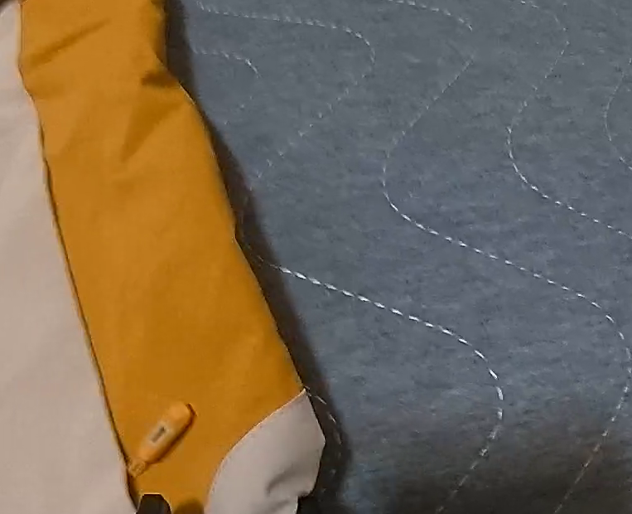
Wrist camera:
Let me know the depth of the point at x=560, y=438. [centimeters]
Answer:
14.3 centimeters
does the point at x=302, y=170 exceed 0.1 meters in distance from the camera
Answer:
Yes
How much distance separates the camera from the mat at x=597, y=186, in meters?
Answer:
0.186 meters
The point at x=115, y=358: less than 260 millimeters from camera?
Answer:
Yes
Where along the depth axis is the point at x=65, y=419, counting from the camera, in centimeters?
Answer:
14.3 centimeters
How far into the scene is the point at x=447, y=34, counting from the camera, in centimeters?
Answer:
22.3 centimeters
